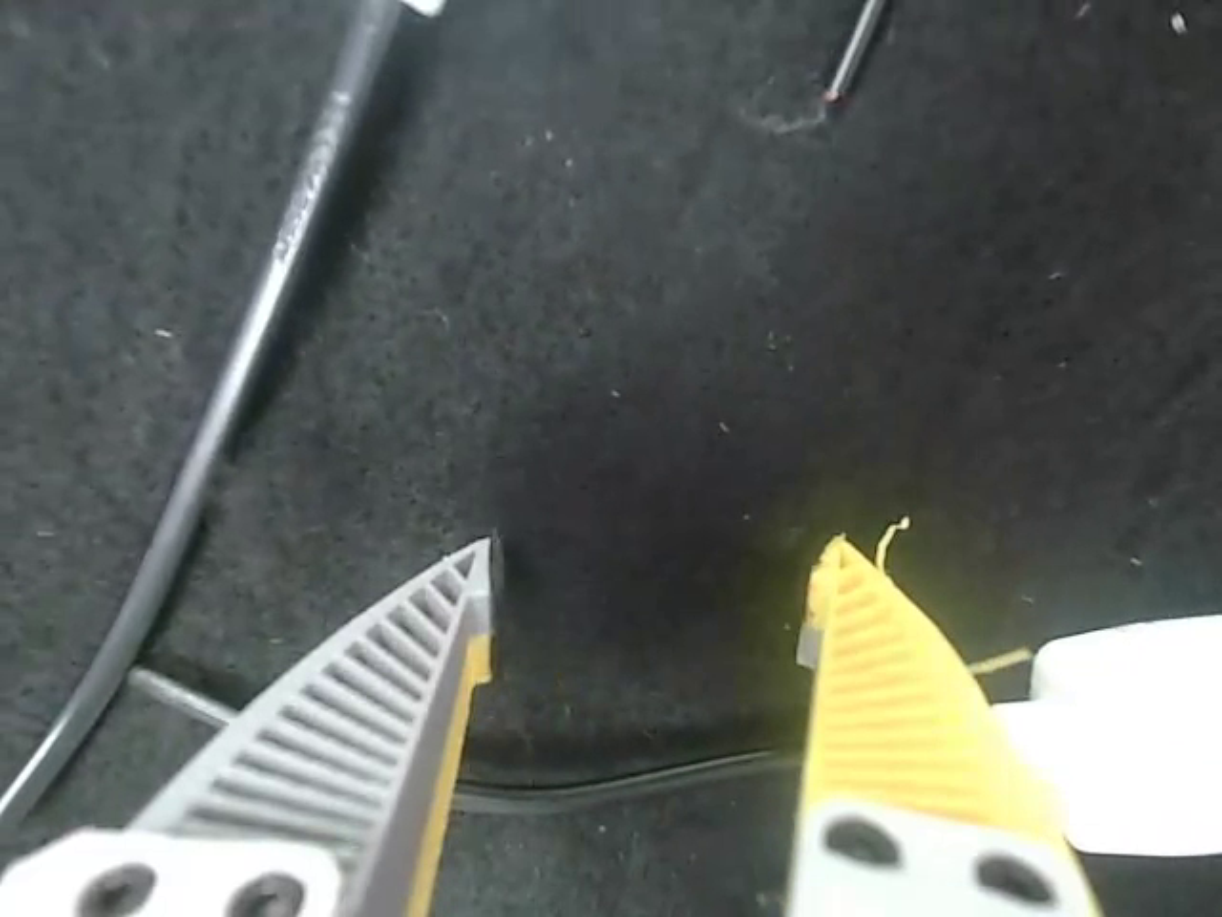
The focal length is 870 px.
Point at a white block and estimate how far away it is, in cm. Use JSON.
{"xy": [1127, 726], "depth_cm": 12.0}
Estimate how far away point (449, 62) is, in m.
0.10
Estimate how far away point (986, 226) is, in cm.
11.1
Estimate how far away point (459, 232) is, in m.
0.11
